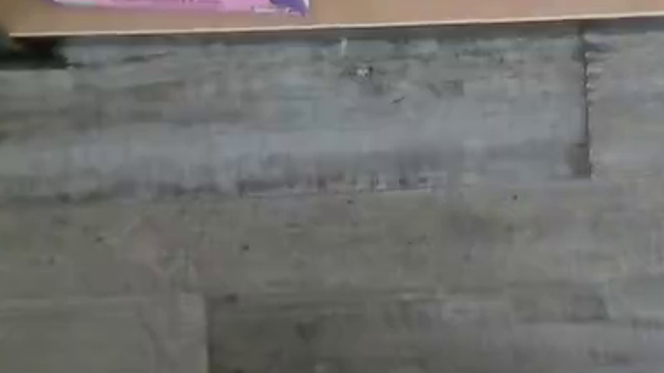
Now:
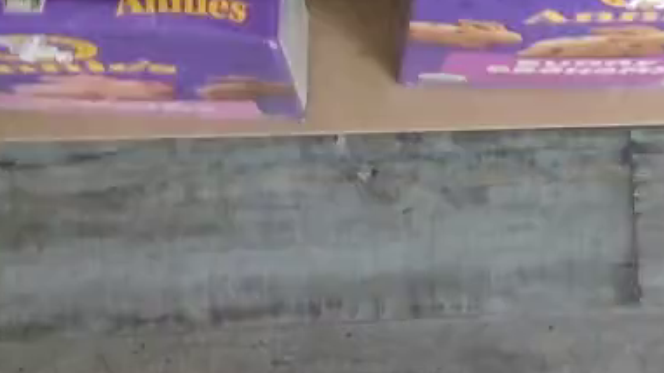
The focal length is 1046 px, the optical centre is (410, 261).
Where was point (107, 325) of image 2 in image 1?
[154, 194]
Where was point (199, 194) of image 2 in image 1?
[228, 87]
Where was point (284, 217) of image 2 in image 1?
[297, 106]
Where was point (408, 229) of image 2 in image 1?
[398, 116]
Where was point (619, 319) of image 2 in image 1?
[573, 190]
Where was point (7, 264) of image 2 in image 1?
[75, 144]
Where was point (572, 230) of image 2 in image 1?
[534, 117]
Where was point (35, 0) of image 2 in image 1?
out of view
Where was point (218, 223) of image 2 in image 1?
[243, 112]
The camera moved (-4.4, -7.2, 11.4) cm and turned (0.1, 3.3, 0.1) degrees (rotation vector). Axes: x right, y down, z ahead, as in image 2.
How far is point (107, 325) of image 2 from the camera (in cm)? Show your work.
Match in image 1: (154, 194)
Lens distortion: small
Without the rotation = (154, 194) rotated by (-0.1, -3.3, -0.1) degrees = (89, 195)
Shift in y = 195 − 325 = -130 px
Pixels from centre = 195 − 261 = -66 px
Depth = (focal length × move down − pixels from centre × move ahead) / shift = (1046 × (-7.2) − (-66) × 11.4) / (-130) = (-7531.2 − (-752.4)) / (-130) = -6778.8 / (-130) = 52.1 cm
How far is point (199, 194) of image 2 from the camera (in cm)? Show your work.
Match in image 1: (228, 87)
Lens distortion: small
Without the rotation = (228, 87) rotated by (-0.1, -3.3, -0.1) degrees = (165, 87)
Shift in y = 87 − 194 = -107 px
Pixels from centre = 87 − 261 = -174 px
Depth = (focal length × move down − pixels from centre × move ahead) / shift = (1046 × (-7.2) − (-174) × 11.4) / (-107) = (-7531.2 − (-1983.6)) / (-107) = -5547.6 / (-107) = 51.8 cm
